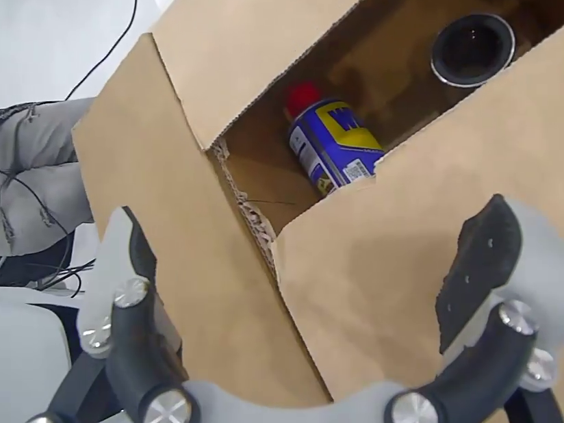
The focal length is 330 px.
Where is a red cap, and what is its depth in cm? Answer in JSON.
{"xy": [303, 98], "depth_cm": 28.9}
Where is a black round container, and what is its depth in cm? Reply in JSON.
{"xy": [471, 47], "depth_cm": 21.7}
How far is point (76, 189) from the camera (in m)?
0.711
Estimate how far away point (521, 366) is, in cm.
6.3
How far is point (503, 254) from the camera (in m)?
0.077
